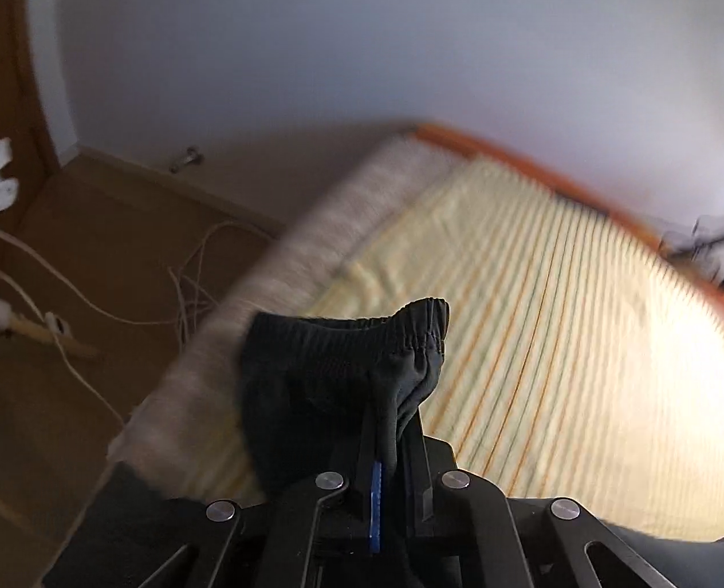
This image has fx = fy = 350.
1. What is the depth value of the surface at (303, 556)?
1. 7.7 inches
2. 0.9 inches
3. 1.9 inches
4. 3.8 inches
3
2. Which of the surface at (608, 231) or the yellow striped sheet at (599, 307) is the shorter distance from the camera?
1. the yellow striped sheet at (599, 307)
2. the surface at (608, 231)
1
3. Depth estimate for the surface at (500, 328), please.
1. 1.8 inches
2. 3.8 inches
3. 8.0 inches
3
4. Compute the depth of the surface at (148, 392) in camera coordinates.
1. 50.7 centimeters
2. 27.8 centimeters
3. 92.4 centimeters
1
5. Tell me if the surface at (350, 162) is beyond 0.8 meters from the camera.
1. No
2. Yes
1
